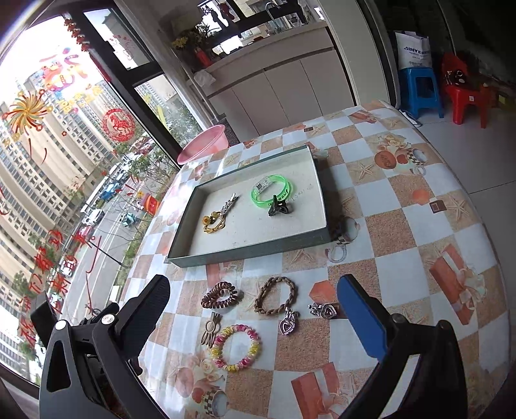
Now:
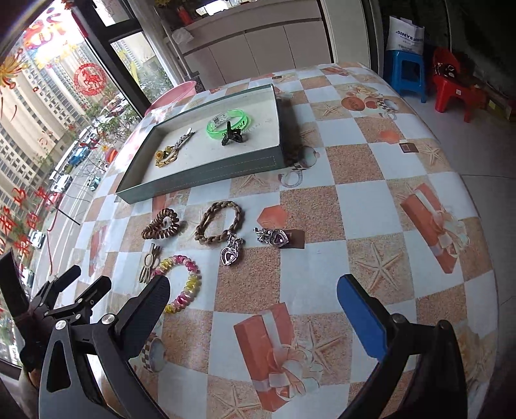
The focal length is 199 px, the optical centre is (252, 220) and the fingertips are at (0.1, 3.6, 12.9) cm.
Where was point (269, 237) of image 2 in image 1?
[321, 311]
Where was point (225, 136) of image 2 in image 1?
[272, 208]
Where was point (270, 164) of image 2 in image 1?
[317, 241]
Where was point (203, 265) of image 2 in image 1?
[262, 333]
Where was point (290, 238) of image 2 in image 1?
[338, 310]
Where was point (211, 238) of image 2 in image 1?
[269, 311]
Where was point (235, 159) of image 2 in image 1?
[287, 239]
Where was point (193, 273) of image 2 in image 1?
[254, 340]
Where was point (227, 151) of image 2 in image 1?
[274, 223]
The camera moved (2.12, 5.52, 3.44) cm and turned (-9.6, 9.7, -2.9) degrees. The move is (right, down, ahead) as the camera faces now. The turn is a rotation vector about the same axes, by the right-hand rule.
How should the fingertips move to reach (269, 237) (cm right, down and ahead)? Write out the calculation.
In image 1: (321, 311)
Lens distortion: too large to triangulate
Depth by eye ≈ 19.3 cm
Right of the camera = (x − centre x) × depth / focal length = (269 − 252) × 19.3 / 199 = 1.6 cm
Down from the camera = (y − centre y) × depth / focal length = (237 − 220) × 19.3 / 199 = 1.6 cm
From the fingertips = (right, down, depth) − fingertips = (1.6, 1.6, 19.3) − (0.1, 3.6, 12.9) = (1.5, -2.0, 6.4) cm
Between the fingers? no
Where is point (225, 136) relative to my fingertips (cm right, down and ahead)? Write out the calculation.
In image 1: (272, 208)
Lens distortion: too large to triangulate
Depth by eye ≈ 28.6 cm
Right of the camera ≈ -4.2 cm
Down from the camera ≈ -12.9 cm
From the fingertips = (right, down, depth) − fingertips = (-4.2, -12.9, 28.6) − (0.1, 3.6, 12.9) = (-4.3, -16.5, 15.7) cm
Between the fingers? no
